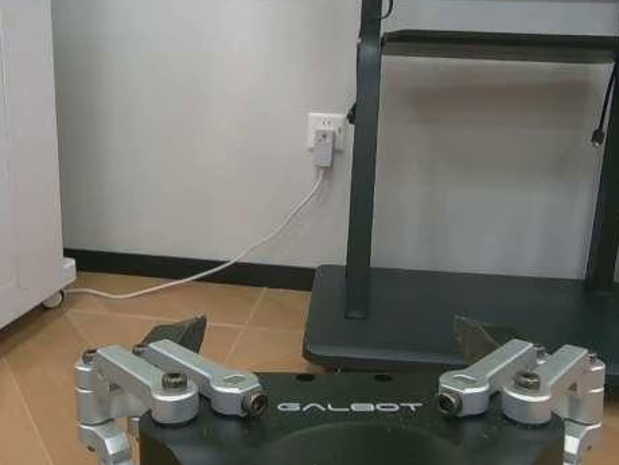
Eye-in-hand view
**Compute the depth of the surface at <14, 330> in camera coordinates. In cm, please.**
Around 104.3 cm.

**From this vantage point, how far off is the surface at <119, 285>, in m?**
Around 1.298 m.

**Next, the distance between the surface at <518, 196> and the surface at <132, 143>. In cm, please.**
Around 93.4 cm.

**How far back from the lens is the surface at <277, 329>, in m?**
Around 1.109 m.

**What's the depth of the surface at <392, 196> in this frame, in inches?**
Around 49.2 in.

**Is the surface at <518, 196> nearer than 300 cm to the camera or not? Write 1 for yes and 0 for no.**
1

